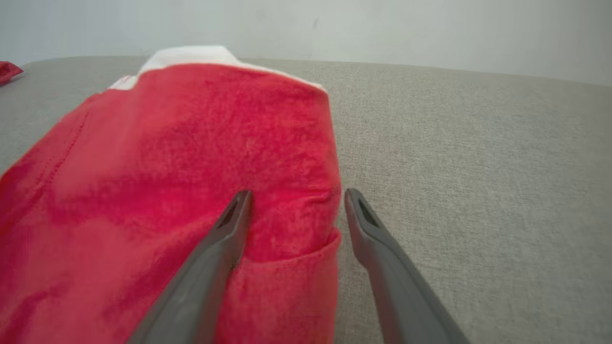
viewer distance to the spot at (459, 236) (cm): 12
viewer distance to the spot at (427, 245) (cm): 12
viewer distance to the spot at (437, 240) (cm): 12
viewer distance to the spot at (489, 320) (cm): 10
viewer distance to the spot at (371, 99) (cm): 22
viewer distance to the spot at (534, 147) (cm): 17
